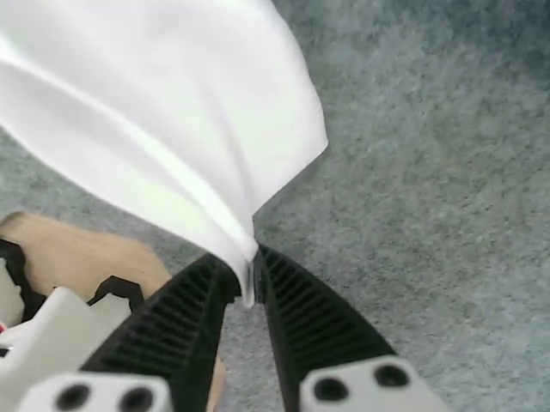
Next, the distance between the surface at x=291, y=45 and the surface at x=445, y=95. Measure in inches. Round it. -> 2 inches
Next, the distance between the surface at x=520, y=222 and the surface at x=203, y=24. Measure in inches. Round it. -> 6 inches
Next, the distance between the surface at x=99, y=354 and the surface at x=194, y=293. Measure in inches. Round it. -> 1 inch
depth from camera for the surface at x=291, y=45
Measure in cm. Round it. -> 13 centimetres
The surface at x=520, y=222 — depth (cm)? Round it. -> 16 centimetres
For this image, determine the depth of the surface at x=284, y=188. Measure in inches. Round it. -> 6 inches
